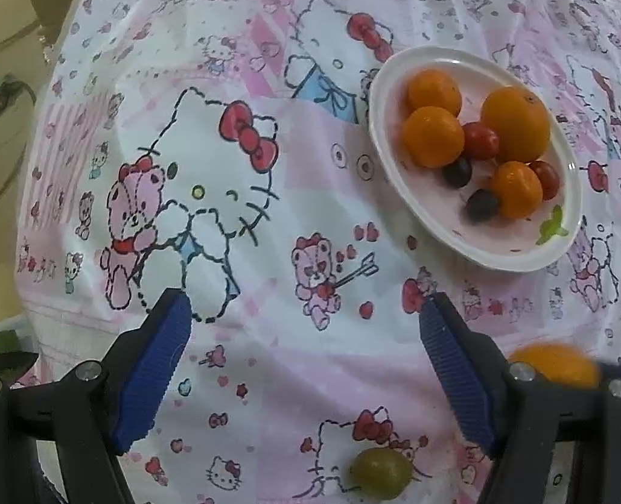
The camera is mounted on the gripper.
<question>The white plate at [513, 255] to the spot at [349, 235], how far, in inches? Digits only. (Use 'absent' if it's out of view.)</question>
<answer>4.5</answer>
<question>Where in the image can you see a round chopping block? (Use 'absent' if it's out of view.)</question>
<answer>absent</answer>
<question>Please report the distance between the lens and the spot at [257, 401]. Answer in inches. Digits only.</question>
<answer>6.8</answer>
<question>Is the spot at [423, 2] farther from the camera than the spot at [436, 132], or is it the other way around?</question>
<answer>spot at [423, 2]</answer>
